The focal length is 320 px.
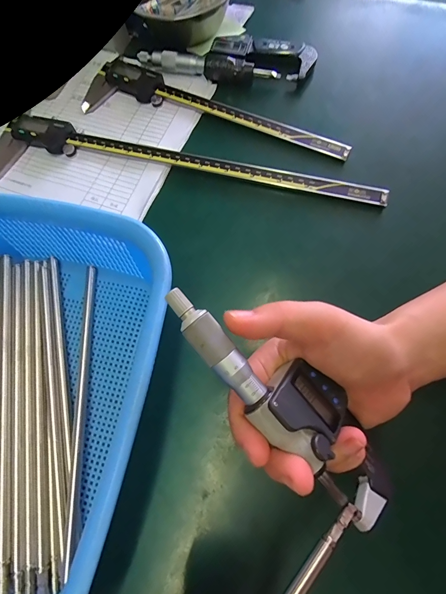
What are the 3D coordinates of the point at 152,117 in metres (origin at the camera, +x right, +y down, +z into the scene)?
(-0.074, -0.187, 0.334)

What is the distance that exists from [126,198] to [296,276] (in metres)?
0.18

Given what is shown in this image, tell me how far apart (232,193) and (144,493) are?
25.6 cm

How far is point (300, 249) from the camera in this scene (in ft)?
0.94

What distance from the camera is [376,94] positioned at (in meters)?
0.32

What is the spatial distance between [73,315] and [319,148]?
271 mm

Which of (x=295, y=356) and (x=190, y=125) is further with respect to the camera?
(x=190, y=125)

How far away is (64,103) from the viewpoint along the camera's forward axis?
344mm

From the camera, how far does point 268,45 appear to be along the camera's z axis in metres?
0.34

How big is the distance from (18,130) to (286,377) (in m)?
0.35

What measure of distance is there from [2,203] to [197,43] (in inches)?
11.08

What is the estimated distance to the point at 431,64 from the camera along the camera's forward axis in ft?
1.06

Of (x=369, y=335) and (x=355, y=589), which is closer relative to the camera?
(x=369, y=335)

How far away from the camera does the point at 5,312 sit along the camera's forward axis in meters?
0.26

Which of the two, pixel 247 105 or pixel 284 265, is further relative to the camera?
pixel 247 105

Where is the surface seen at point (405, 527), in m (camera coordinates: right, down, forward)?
(0.160, 0.202, 0.281)

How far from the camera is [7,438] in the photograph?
0.23 metres

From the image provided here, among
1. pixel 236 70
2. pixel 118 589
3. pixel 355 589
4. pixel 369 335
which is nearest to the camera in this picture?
pixel 369 335

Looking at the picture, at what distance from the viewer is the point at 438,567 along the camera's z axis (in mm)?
261

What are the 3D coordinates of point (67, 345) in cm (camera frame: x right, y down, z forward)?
(-12.8, 4.0, 26.4)

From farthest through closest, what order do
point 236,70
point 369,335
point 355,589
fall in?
point 236,70
point 355,589
point 369,335

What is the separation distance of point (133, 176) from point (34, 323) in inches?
6.39

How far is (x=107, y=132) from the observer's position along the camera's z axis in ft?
1.08
